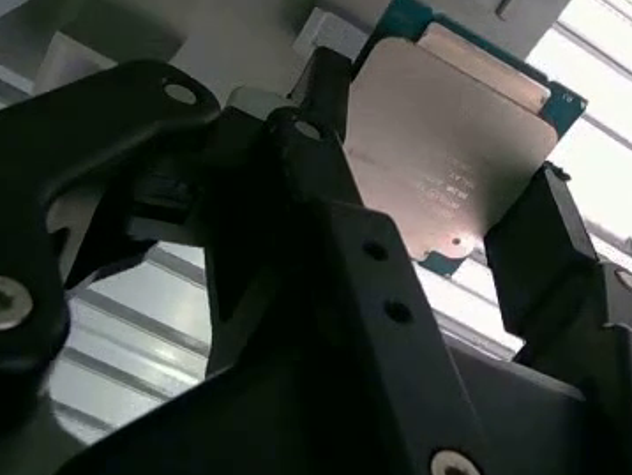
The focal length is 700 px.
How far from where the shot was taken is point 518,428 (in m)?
0.08

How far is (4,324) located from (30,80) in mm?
236

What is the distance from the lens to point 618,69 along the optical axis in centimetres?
25.0

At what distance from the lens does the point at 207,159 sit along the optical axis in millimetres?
106

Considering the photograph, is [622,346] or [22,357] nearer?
[22,357]

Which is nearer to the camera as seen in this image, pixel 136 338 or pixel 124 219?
pixel 124 219

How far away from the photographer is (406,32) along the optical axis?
0.13 m

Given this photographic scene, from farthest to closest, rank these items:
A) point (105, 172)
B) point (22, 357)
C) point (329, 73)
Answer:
point (329, 73)
point (105, 172)
point (22, 357)

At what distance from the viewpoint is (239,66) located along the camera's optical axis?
259 millimetres

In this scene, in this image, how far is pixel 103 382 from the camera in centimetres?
37.0

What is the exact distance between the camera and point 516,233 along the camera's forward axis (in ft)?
0.46

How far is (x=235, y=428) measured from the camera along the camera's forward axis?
0.226 ft

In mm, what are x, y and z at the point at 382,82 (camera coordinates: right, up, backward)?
(13, 30, -131)

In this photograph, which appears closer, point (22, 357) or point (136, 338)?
point (22, 357)

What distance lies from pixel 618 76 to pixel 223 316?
209 mm

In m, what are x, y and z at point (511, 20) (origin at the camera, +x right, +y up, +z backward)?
(0.069, 0.076, -0.235)

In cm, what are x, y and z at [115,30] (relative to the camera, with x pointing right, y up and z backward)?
(-6.8, 7.1, -24.1)

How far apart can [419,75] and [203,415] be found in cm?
8.3

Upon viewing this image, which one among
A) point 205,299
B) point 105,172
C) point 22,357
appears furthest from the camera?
point 205,299

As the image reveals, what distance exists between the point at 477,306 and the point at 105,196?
0.814ft

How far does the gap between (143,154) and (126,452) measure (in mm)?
47

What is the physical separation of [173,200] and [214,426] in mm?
46

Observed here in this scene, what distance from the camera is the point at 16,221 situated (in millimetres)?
74
